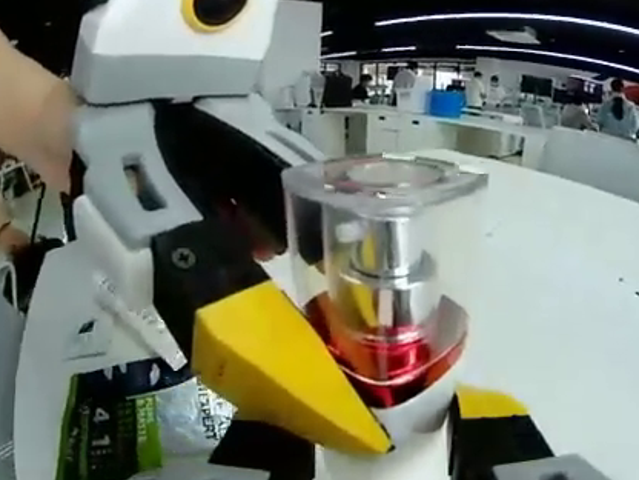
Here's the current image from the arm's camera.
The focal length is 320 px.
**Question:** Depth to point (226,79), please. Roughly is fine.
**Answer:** 4 in

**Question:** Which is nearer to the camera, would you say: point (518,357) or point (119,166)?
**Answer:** Point (119,166)

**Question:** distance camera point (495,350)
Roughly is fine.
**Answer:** 9 in

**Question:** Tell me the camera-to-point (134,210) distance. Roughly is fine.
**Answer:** 3 in

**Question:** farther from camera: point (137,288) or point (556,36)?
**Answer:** Point (556,36)

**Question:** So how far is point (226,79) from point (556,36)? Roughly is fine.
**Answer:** 243 in

